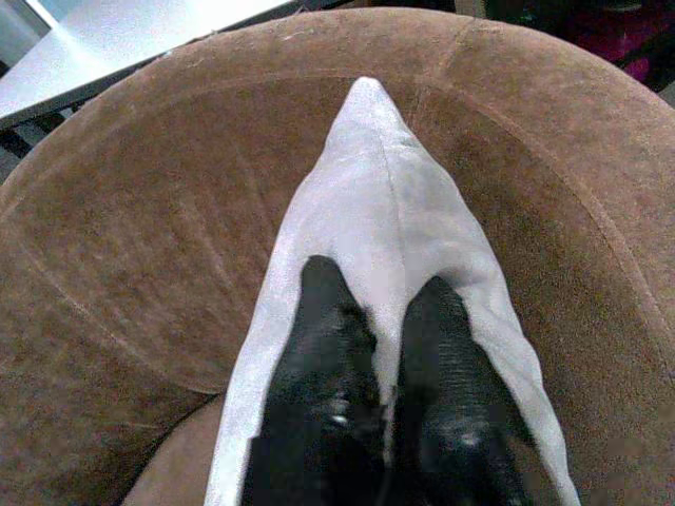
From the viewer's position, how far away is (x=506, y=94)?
25.8 centimetres

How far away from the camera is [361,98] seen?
162 millimetres

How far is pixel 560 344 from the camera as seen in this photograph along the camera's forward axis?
0.731 ft

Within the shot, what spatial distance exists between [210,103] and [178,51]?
0.310 ft

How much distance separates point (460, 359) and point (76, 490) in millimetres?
654

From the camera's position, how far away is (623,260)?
20.7 cm

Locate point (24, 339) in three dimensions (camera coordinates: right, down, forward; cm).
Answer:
(-34.5, 10.0, 47.3)

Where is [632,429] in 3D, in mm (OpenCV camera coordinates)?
(138, 84, 201)

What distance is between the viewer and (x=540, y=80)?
25.2 centimetres

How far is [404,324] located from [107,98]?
0.46 meters

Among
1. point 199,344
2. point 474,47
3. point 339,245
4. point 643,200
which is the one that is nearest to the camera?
point 339,245

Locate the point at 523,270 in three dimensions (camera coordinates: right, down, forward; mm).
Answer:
(104, 12, 239)

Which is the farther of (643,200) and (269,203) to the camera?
(269,203)

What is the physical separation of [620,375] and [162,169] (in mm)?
371

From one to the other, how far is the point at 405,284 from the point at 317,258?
2.1cm

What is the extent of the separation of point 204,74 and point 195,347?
0.28 meters

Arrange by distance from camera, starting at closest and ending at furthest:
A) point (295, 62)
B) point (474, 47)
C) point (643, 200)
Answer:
point (643, 200) → point (474, 47) → point (295, 62)

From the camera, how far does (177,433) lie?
59.2cm

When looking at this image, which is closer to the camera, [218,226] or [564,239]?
[564,239]

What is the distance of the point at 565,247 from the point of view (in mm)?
222

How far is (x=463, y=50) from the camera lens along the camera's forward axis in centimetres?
27.8

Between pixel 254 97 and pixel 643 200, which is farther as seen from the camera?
pixel 254 97

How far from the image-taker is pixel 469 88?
0.27 m
